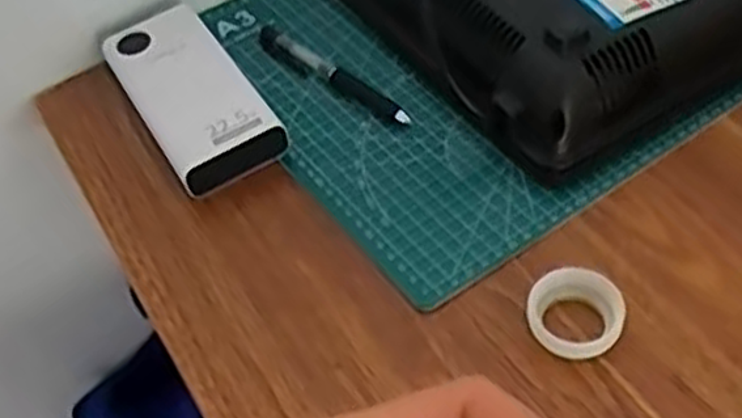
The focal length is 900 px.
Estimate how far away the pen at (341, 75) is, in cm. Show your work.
Opposite edges: (258, 34), (411, 123)
Actual size across the line of sight ≈ 11.4 cm
Size in pixels = sqrt((411 - 258)^2 + (123 - 34)^2) = 177 px
Depth = focal length * actual size / size in pixels = 900 * 11.4 / 177 = 58.0 cm
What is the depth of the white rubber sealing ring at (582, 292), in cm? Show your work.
Opposite edges: (525, 312), (626, 312)
Actual size across the line of sight ≈ 5.0 cm
Size in pixels = 626 - 525 = 101 px
Depth = focal length * actual size / size in pixels = 900 * 5.0 / 101 = 44.6 cm
